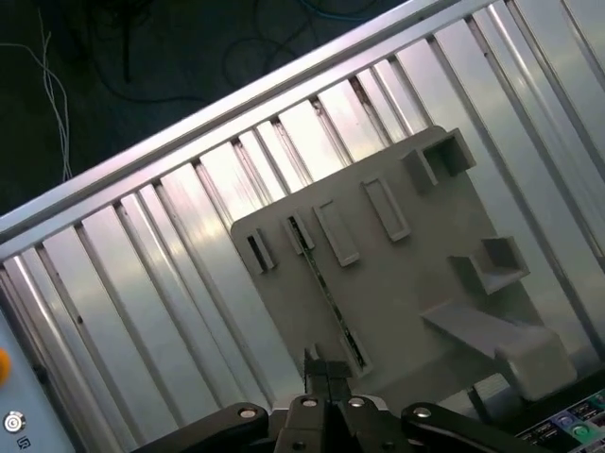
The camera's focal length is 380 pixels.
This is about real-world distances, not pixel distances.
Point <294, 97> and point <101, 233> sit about 21 centimetres from each other.
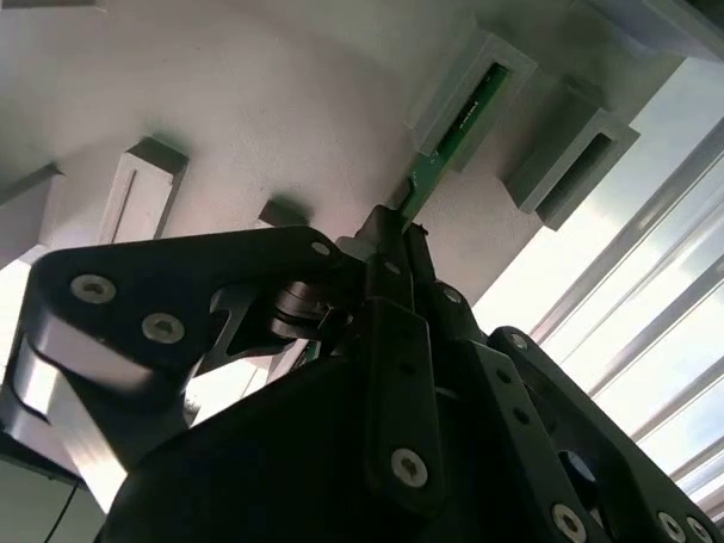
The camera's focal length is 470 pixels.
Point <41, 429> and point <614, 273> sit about 19 centimetres from each other.
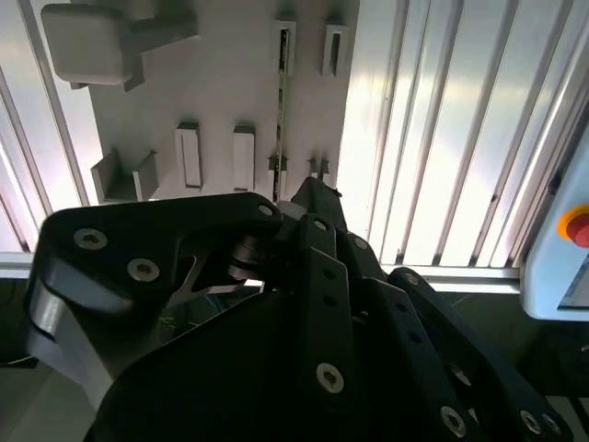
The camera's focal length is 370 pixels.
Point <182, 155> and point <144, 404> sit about 27 centimetres from each other.
